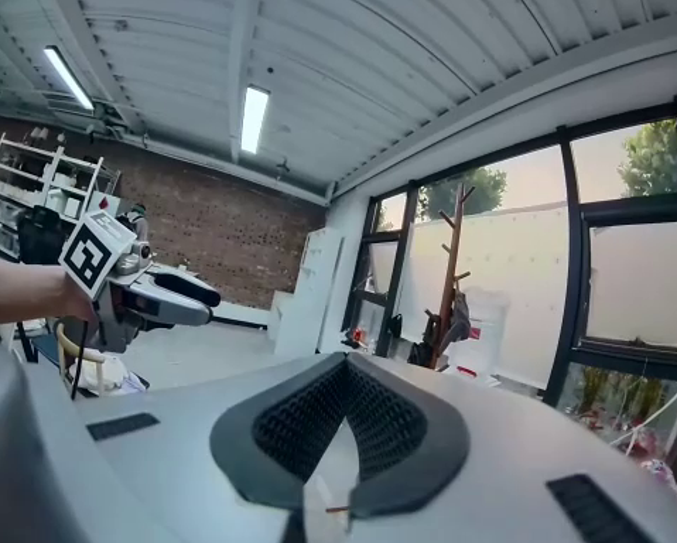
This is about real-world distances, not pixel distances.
What is the distance between pixel (375, 212) and pixel (411, 238), measured point to point?
Answer: 1.00 m
Depth of pixel (393, 195) from the viewer?
Answer: 2.83 m
Pixel (411, 238) — depth?
Answer: 2.34 m
